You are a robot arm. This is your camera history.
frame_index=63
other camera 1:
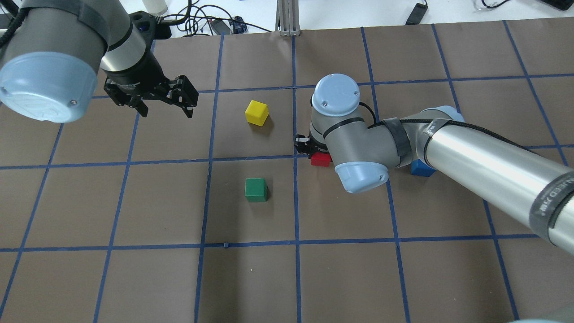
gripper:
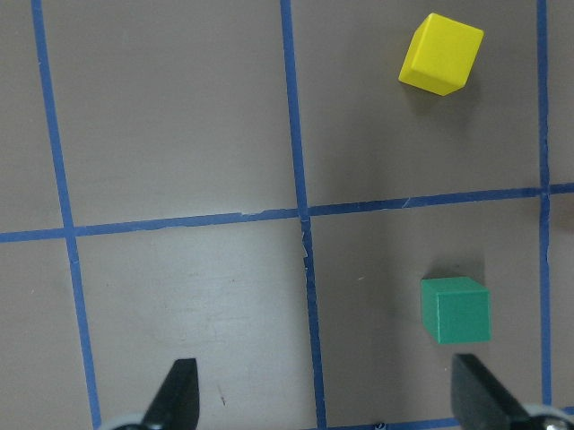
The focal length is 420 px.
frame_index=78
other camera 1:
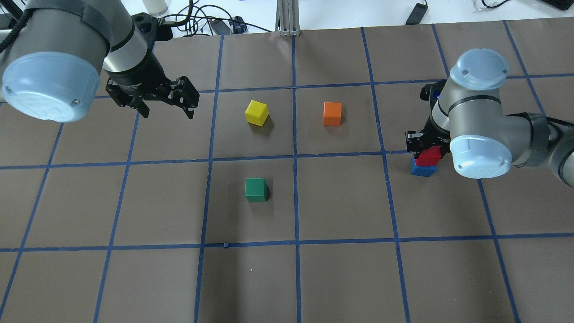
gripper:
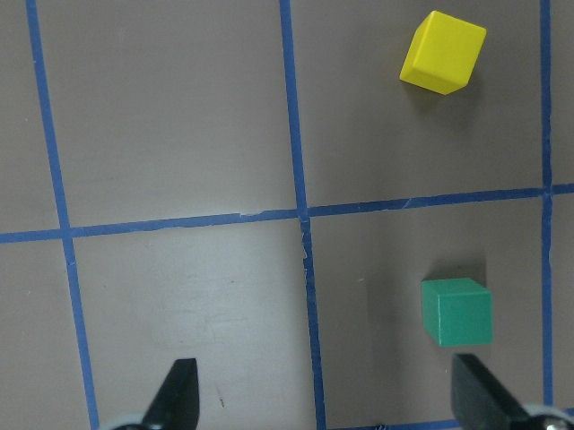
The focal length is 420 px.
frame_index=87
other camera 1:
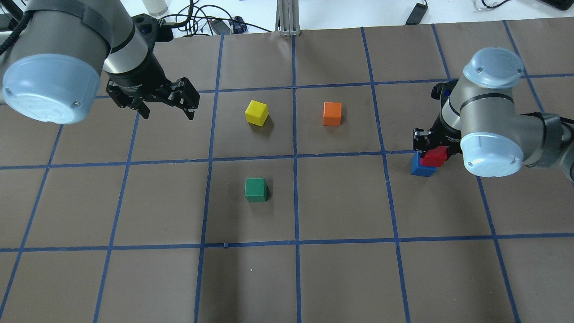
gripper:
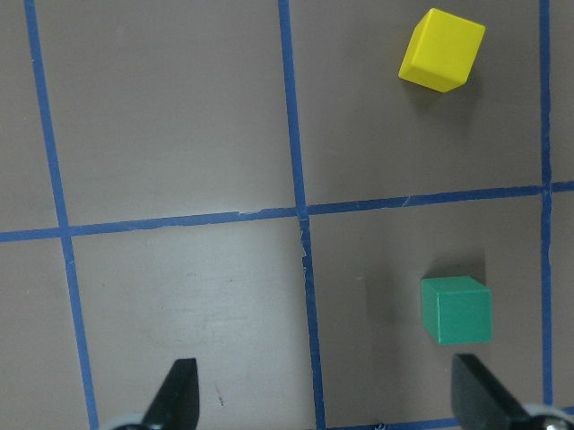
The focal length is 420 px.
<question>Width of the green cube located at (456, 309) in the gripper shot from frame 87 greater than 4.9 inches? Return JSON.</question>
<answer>{"answer": false}</answer>
